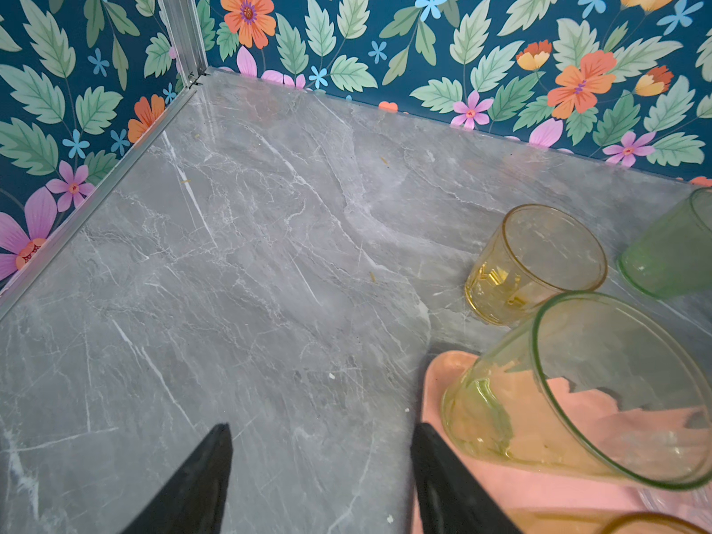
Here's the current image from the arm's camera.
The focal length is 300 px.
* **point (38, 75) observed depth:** 11.4 inches
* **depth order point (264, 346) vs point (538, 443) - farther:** point (264, 346)
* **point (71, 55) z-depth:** 12.6 inches
